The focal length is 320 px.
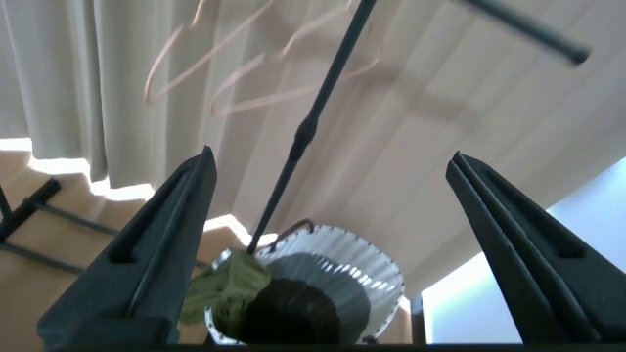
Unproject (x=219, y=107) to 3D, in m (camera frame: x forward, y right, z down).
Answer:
(0.899, -0.258, -0.200)

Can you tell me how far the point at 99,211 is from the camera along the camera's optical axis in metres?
1.074

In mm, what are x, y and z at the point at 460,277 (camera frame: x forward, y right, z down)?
(1110, 518, 344)

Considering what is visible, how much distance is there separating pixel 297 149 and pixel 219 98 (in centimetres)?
39.7

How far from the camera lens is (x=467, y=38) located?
2.397 feet

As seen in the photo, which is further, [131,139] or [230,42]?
[131,139]

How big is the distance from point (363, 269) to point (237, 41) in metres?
0.707

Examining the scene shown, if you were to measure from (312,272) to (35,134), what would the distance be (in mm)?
997

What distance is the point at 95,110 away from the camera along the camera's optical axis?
939mm

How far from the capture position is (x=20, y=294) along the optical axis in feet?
2.843

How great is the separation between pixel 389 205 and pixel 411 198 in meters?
0.077

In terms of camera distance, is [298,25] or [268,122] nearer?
[298,25]

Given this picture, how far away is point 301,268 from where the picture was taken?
1017 mm

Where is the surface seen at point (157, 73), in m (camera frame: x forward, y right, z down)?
(0.826, -0.398, -0.271)

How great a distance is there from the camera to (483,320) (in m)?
0.951

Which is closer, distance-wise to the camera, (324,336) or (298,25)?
(298,25)

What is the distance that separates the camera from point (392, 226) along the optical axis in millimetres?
1126

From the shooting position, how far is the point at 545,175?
0.831 meters

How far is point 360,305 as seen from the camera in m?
0.958

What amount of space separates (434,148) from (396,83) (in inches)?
8.56

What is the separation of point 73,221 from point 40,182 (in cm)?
19.2
